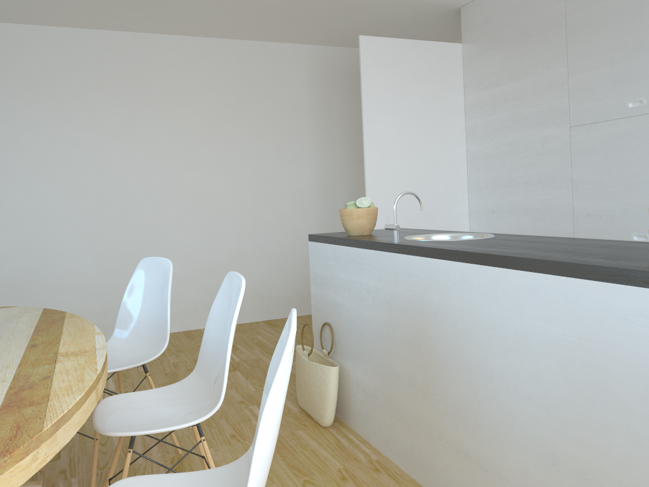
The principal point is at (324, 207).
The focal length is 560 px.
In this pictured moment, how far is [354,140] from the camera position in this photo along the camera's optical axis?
5.82 meters

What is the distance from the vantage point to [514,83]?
4164 millimetres

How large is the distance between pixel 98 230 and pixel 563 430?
425 centimetres

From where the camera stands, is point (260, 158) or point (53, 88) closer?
point (53, 88)

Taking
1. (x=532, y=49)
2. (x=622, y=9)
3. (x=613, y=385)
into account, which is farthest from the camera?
(x=532, y=49)

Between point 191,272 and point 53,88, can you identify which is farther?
point 191,272

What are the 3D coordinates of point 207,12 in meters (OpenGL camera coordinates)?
(-0.95, 1.59, -4.55)

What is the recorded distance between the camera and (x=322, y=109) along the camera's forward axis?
5.68m

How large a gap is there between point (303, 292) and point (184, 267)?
120 centimetres

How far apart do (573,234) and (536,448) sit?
2.40 metres

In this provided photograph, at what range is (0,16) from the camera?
4.42 meters

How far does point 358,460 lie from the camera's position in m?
2.45

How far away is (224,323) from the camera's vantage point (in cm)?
203

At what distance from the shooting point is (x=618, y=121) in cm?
337

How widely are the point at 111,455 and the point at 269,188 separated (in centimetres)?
318

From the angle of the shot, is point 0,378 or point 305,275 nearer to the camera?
point 0,378

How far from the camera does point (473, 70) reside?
4.59m

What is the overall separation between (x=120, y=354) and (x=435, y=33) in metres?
4.18

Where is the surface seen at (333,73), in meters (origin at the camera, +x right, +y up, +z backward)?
(0.09, 1.38, -5.73)

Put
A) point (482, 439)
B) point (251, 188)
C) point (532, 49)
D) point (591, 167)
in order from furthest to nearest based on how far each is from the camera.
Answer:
1. point (251, 188)
2. point (532, 49)
3. point (591, 167)
4. point (482, 439)

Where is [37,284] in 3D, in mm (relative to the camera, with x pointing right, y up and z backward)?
(-2388, -635, -4672)

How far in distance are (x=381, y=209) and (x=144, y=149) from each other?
7.25ft

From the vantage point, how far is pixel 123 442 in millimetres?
2743
